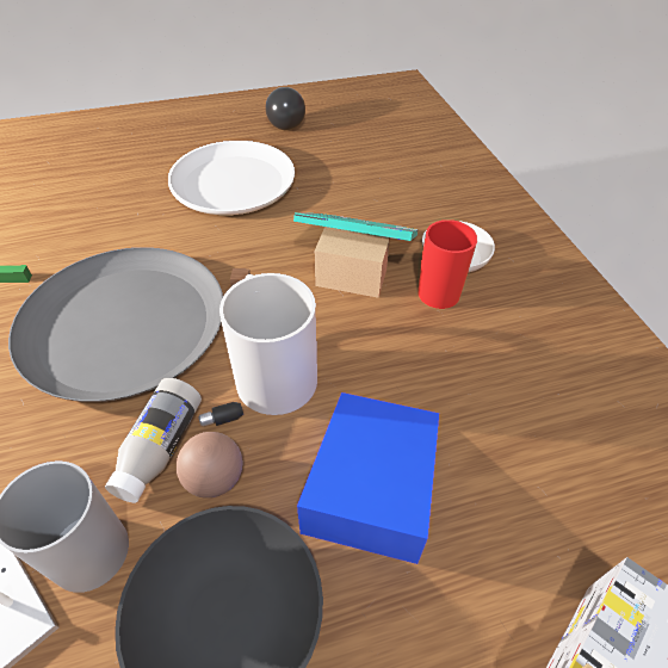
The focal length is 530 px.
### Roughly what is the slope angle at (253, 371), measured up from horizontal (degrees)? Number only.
90

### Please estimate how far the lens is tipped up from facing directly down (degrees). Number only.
41

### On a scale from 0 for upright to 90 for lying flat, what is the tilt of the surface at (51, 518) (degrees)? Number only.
1

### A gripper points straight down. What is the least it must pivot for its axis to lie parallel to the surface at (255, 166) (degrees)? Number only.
90

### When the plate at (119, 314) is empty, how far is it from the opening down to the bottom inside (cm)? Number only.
2

